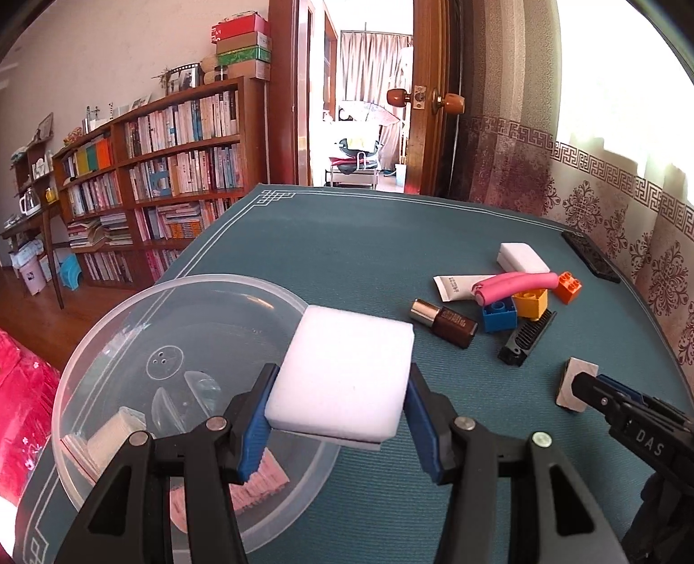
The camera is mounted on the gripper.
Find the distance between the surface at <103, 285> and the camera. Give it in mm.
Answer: 1485mm
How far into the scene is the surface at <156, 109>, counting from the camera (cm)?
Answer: 91.9cm
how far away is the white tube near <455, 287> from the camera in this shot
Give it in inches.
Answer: 10.5in
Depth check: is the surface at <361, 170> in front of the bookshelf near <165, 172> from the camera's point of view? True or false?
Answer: false
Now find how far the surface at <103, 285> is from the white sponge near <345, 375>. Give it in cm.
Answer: 229.5cm
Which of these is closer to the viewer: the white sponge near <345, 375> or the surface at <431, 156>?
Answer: the white sponge near <345, 375>
